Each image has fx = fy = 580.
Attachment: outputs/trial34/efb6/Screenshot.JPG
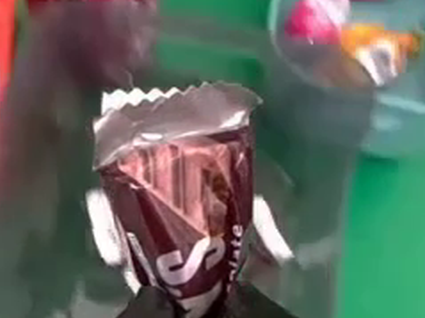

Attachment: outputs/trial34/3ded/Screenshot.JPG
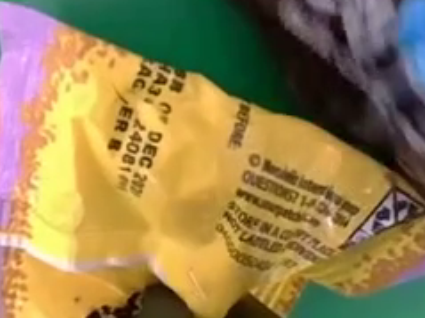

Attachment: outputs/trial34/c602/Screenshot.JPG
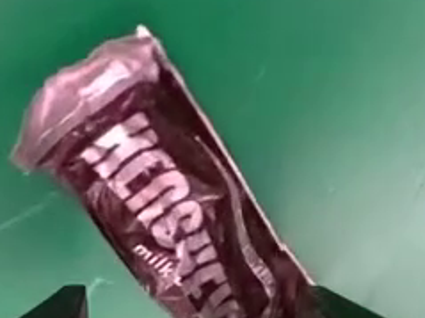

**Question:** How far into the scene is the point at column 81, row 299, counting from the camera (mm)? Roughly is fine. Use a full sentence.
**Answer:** In camera coordinates, the point at column 81, row 299 has a depth of 92 mm.

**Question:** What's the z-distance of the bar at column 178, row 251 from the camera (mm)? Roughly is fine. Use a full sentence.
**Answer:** From the lens, the bar at column 178, row 251 is about 99 mm away.

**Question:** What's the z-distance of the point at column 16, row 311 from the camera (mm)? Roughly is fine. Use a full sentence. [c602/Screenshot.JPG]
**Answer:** The camera sees the point at column 16, row 311 at a depth of 115 mm.

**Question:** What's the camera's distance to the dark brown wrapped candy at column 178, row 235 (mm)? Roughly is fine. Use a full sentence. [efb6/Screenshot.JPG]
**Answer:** The distance from the camera to the dark brown wrapped candy at column 178, row 235 comes out to 96 mm.

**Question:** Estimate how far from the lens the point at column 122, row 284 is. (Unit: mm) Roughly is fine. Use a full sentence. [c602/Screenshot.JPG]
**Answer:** The camera sees the point at column 122, row 284 at a depth of 118 mm.

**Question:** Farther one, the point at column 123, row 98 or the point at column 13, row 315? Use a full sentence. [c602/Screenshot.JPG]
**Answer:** Seen from the camera, of the point at column 123, row 98 and the point at column 13, row 315 the further one is the point at column 13, row 315.

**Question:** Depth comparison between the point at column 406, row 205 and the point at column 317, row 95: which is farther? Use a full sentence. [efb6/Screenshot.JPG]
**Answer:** Of the point at column 406, row 205 and the point at column 317, row 95, the one farther from the camera is the point at column 406, row 205.

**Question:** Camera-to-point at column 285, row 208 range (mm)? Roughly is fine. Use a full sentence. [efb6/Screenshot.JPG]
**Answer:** Along the camera's viewing axis, the point at column 285, row 208 is 286 mm out.

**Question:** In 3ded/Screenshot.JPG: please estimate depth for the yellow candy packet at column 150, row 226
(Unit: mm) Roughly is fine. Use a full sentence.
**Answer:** The yellow candy packet at column 150, row 226 appears at a camera distance of 89 mm.

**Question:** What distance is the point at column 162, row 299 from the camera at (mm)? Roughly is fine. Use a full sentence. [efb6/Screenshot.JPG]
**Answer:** From the lens, the point at column 162, row 299 is about 94 mm away.

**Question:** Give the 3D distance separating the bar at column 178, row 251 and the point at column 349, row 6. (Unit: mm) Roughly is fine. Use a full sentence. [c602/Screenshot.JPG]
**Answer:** The real-world distance between the bar at column 178, row 251 and the point at column 349, row 6 is approximately 51 mm.

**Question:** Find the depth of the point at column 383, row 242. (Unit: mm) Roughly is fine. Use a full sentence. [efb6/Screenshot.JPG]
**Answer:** The point at column 383, row 242 lies at roughly 295 mm from the camera.

